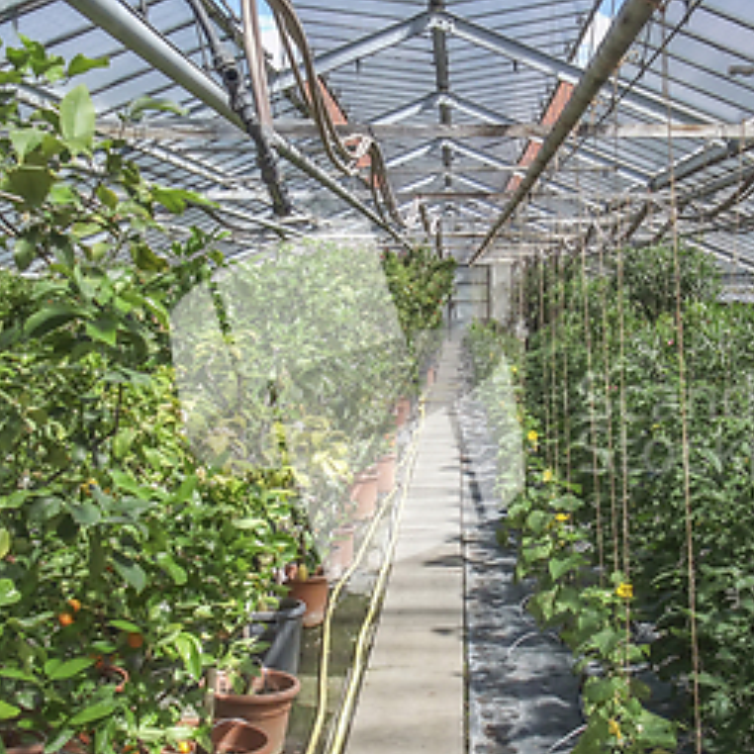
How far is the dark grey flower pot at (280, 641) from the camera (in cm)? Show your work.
Edges: (287, 598), (287, 673)
Physical size ≈ 27.5 cm
Size in pixels = 673 - 598 = 75 px
Focal length ≈ 1020 px
Distance from the camera = focal length · physical size / size in pixels = 1020 · 27.5 / 75 = 374.0 cm
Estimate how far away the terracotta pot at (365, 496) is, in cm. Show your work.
Edges: (363, 471), (366, 520)
Physical size ≈ 30.4 cm
Size in pixels = √((366 - 363)² + (520 - 471)²) = 49 px
Distance from the camera = focal length · physical size / size in pixels = 1020 · 30.4 / 49 = 632.8 cm
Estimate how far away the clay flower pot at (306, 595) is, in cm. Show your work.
Edges: (311, 574), (311, 628)
Physical size ≈ 23.3 cm
Size in pixels = 628 - 574 = 54 px
Distance from the camera = focal length · physical size / size in pixels = 1020 · 23.3 / 54 = 440.1 cm
